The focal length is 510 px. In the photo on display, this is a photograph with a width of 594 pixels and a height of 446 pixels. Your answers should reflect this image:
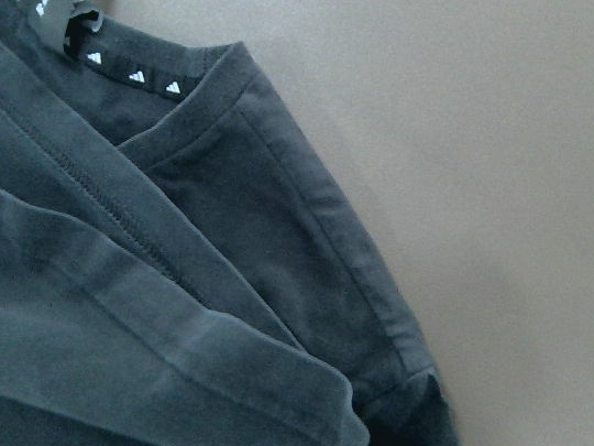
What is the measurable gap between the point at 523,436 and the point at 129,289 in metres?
0.160

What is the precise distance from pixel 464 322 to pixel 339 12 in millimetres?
134

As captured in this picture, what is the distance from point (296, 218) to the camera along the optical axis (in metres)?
0.211

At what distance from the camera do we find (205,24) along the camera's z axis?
0.220m

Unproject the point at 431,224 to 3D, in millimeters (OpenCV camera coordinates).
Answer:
(53, 0, 198)

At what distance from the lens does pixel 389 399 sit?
0.641ft

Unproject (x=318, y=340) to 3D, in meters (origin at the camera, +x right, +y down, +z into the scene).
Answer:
(0.009, 0.047, 0.203)

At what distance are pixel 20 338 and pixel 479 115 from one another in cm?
19.6

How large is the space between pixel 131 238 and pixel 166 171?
32 millimetres

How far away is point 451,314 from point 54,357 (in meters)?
0.151

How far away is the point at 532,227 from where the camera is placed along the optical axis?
19.2cm

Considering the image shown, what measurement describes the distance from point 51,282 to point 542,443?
0.199 m

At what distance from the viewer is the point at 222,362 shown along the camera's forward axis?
190 millimetres

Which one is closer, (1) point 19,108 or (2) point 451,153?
(2) point 451,153

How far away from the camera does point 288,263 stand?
0.210m

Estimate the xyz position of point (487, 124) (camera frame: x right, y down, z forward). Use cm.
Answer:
(7.4, -3.8, 19.6)

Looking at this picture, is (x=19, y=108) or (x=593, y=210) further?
(x=19, y=108)

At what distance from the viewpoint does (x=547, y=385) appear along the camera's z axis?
188 millimetres

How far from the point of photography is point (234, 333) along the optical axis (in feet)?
0.628

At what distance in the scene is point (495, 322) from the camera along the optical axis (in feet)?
0.631

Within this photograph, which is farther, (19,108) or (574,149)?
(19,108)
